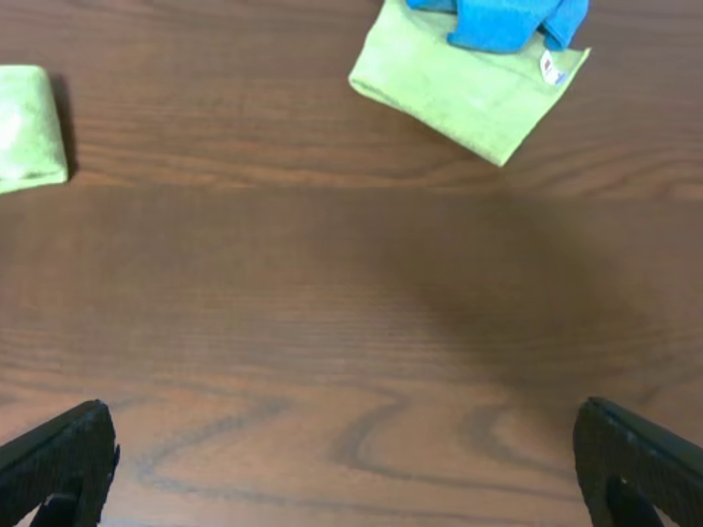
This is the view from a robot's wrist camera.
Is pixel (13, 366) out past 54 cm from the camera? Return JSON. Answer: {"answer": false}
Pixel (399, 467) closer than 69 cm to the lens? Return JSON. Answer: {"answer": true}
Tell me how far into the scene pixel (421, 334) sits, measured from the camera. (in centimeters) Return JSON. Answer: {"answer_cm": 36.7}
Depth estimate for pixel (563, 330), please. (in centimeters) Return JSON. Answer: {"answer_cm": 37.7}
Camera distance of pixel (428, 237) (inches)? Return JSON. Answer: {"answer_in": 15.8}
